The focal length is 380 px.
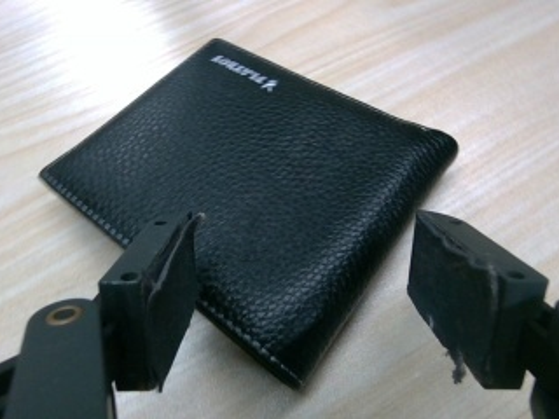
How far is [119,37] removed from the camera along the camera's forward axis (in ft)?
0.605

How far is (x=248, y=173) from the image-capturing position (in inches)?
5.24

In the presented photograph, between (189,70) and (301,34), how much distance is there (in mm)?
56

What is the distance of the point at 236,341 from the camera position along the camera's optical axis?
0.365 ft

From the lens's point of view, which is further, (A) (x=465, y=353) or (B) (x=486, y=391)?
(B) (x=486, y=391)

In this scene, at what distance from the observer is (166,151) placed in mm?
140

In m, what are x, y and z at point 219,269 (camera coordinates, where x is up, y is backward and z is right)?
(-0.018, -0.116, -0.018)

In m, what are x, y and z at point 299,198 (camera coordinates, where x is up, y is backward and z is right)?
(0.004, -0.127, 0.007)

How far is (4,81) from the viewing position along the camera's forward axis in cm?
17.7

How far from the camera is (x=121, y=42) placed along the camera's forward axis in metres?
0.183

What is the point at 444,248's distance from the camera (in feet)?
0.270

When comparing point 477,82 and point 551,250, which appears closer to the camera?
point 551,250

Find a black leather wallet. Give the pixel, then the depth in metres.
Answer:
[254, 191], 0.130 metres

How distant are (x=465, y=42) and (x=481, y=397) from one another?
14.1 cm

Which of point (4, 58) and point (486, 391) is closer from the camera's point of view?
point (486, 391)

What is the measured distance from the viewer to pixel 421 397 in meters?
0.107

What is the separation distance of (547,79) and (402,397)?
0.137m

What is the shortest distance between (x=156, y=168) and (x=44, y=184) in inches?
1.98
